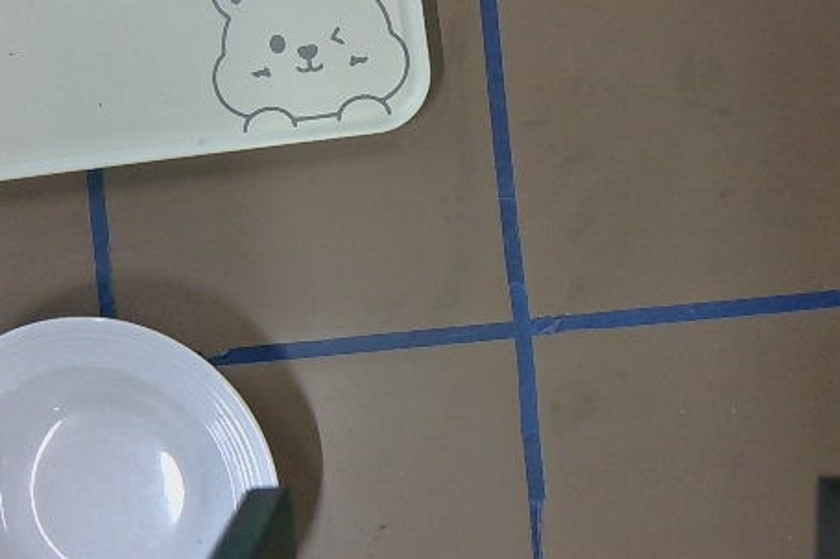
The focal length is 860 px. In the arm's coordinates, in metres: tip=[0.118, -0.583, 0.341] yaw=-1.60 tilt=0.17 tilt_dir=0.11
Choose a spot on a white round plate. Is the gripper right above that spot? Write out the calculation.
White round plate: pixel (82, 458)
Spot straight below the gripper: (523, 320)
Error right in the picture ≈ -0.263 m
Error up in the picture ≈ -0.077 m
Picture right, in the arm's axes = (cos(yaw), sin(yaw)) = (cos(-1.60), sin(-1.60)) = (-0.029, -1.000)
Picture up, in the arm's axes = (-sin(yaw), cos(yaw)) = (1.000, -0.029)
Move = error right × picture right + error up × picture up = -0.263 × (-0.029, -1.000) + (-0.077) × (1.000, -0.029) = (-0.069, 0.265) m
Target = tip + move = (0.118, -0.583) + (-0.069, 0.265) = (0.049, -0.318) m
Length of the move = √((-0.069)² + 0.265²) = 0.274 m
Lined up (within 0.02 m)? 0.274 ≥ 0.02, so no
